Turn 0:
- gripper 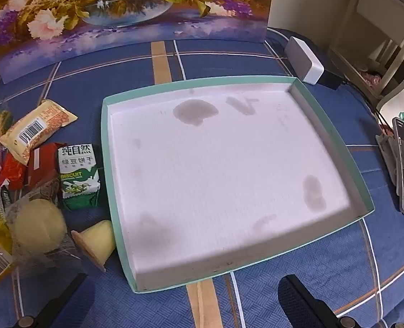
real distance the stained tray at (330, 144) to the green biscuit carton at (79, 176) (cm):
32
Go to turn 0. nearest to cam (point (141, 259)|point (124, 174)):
point (141, 259)
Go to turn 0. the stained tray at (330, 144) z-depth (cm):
28
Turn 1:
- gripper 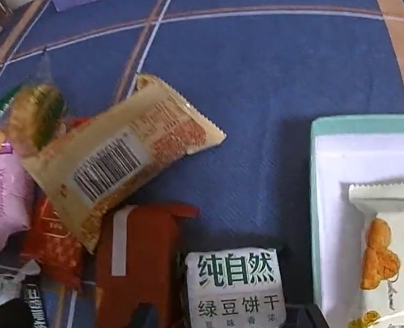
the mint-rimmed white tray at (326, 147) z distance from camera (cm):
17
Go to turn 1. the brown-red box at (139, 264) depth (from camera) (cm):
15
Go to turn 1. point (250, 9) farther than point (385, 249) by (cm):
14
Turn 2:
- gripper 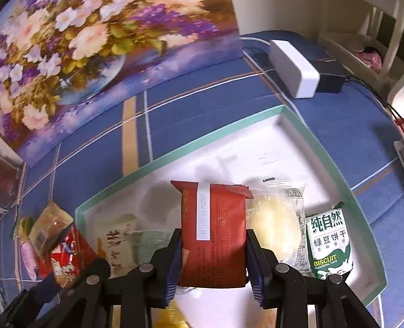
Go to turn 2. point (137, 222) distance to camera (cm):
20
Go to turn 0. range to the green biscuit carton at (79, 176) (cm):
20
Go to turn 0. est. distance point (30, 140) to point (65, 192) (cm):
10
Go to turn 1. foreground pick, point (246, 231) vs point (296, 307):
point (296, 307)
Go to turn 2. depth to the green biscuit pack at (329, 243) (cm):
12
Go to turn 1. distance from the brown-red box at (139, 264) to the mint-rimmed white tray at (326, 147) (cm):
11
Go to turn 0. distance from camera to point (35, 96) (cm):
31
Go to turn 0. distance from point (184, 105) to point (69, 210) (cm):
20
